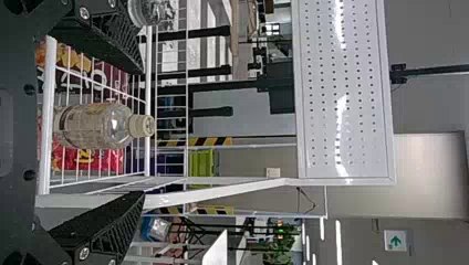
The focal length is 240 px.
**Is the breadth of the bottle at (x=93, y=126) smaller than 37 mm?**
No.

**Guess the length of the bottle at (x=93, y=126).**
Approx. 129 mm.

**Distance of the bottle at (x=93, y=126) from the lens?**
Approx. 303 mm.

